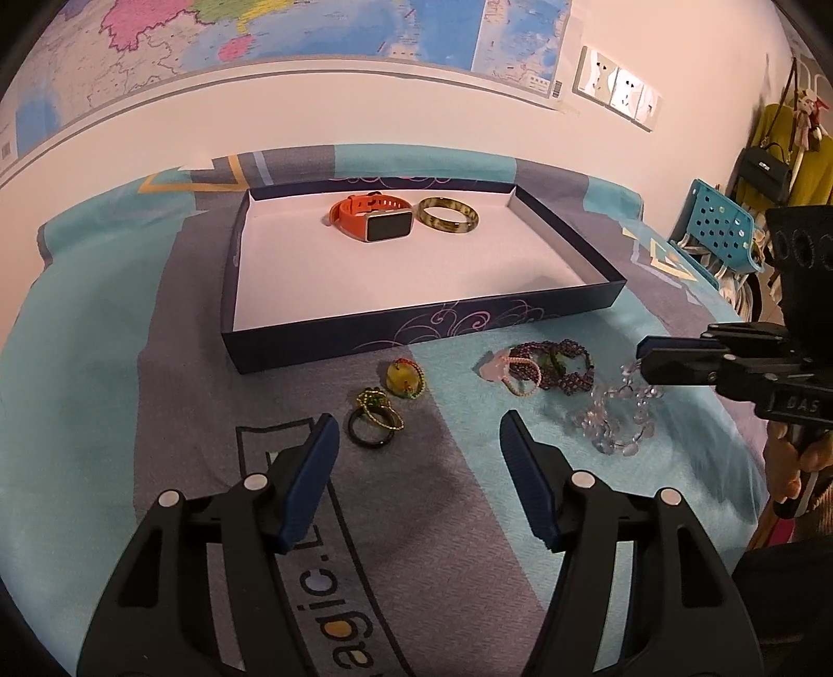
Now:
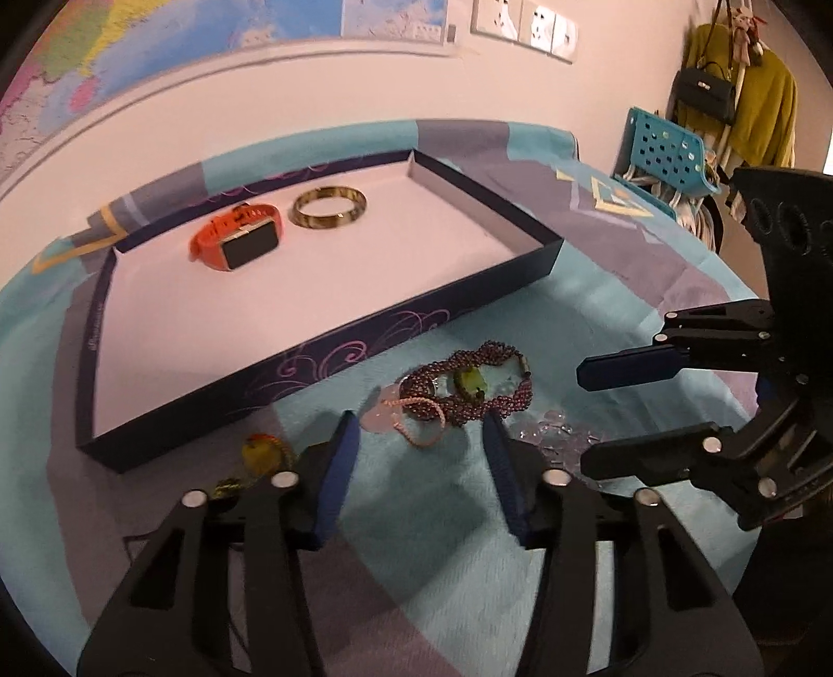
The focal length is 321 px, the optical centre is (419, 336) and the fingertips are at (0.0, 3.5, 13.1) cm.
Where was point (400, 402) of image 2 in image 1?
[510, 360]
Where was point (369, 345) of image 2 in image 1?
[491, 319]
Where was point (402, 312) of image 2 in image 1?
[518, 300]
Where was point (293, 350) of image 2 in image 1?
[450, 304]
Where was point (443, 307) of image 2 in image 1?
[541, 306]
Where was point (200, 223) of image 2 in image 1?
[337, 197]
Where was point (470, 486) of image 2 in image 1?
[550, 430]
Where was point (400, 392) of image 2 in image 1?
[509, 355]
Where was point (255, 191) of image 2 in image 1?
[388, 185]
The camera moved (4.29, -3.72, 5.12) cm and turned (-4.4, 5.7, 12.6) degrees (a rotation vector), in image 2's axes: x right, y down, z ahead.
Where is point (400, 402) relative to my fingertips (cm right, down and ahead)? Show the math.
In image 1: (510, 360)
Lens distortion: small
With the camera's turn undone = (510, 360) rotated by (4.4, -5.7, -12.6) degrees = (477, 319)
Shift in y = 319 - 402 = -83 px
Pixels from centre = 319 - 336 = -17 px
Depth = (focal length * move down - pixels from centre * move ahead) / shift = (321 * (-3.72) - (-17) * 5.12) / (-83) = (-1194.12 - (-87.04)) / (-83) = -1107.08 / (-83) = 13.3 cm
Right of the camera = (x - centre x) * depth / focal length = (400 - 419) * 13.3 / 321 = -0.8 cm
Down from the camera = (y - centre y) * depth / focal length = (402 - 336) * 13.3 / 321 = 2.7 cm
Offset = (right, down, depth) - fingertips = (-0.8, 2.7, 13.3) - (0.0, 3.5, 13.1) = (-0.8, -0.8, 0.2) cm
Between the fingers? yes
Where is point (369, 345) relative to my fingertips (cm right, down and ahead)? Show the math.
In image 1: (491, 319)
Lens distortion: small
With the camera's turn undone = (491, 319) rotated by (4.4, -5.7, -12.6) degrees = (451, 283)
Shift in x = 451 - 369 = 82 px
Pixels from centre = 451 - 419 = 32 px
Depth = (focal length * move right - pixels from centre * move ahead) / shift = (321 * 4.29 - 32 * 5.12) / 82 = (1377.09 - 163.84) / 82 = 1213.25 / 82 = 14.8 cm
Right of the camera = (x - centre x) * depth / focal length = (369 - 419) * 14.8 / 321 = -2.3 cm
Down from the camera = (y - centre y) * depth / focal length = (345 - 336) * 14.8 / 321 = 0.4 cm
Offset = (right, down, depth) - fingertips = (-2.3, 0.4, 14.8) - (0.0, 3.5, 13.1) = (-2.3, -3.1, 1.7) cm
Between the fingers? no
